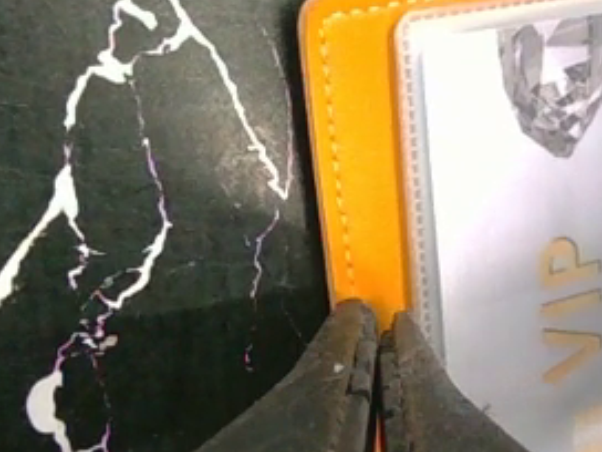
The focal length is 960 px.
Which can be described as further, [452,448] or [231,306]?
[231,306]

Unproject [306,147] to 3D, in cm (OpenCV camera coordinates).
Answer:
(0.1, -1.2, 14.8)

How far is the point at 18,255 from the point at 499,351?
0.076 m

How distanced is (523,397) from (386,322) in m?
0.029

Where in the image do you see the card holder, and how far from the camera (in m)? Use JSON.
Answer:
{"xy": [348, 118], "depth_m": 0.142}

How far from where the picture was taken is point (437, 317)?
0.152 meters

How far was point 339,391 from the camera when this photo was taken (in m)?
0.108

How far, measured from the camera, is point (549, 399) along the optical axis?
0.533 feet

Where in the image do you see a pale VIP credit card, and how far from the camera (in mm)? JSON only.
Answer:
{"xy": [554, 229], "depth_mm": 153}

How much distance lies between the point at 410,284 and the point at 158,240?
0.040 m

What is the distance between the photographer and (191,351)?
0.152m

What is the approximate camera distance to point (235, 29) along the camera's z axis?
0.140 meters

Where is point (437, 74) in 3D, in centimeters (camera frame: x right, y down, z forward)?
(2.0, -2.2, 14.0)

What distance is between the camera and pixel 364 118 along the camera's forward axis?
0.468ft

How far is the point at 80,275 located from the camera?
143mm

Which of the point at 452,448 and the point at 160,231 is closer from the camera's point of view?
the point at 452,448

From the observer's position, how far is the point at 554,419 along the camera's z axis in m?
0.164
